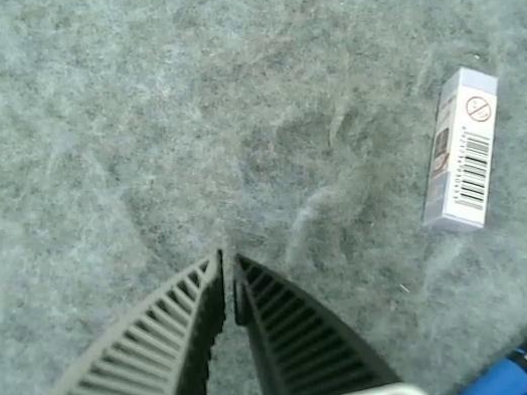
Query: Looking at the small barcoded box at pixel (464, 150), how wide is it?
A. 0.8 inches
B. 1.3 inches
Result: A
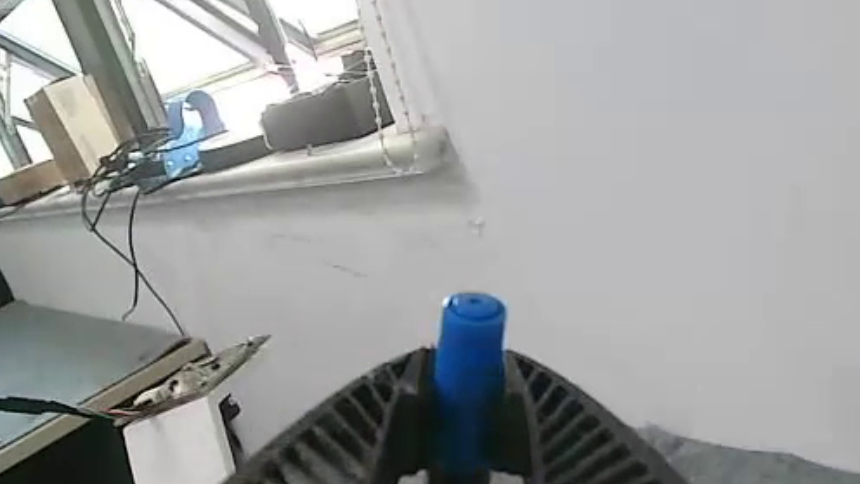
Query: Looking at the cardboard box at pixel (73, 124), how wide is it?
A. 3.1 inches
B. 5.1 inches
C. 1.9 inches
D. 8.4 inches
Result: B
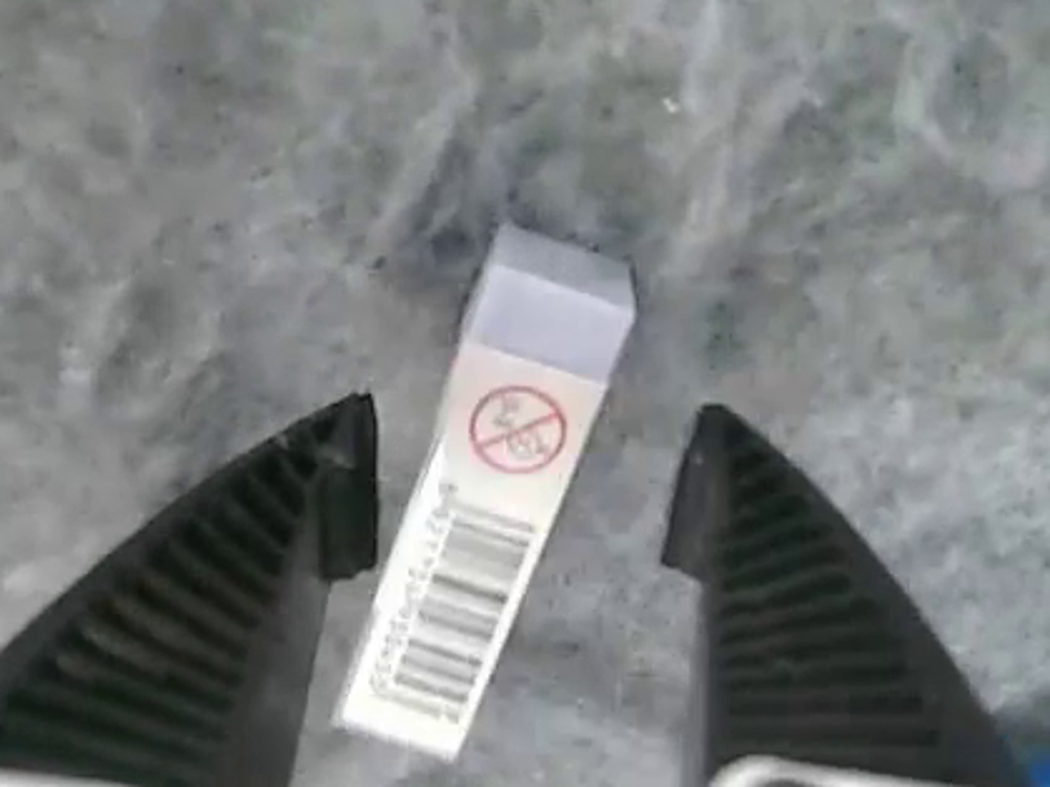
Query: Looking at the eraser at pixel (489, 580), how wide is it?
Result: 0.6 inches
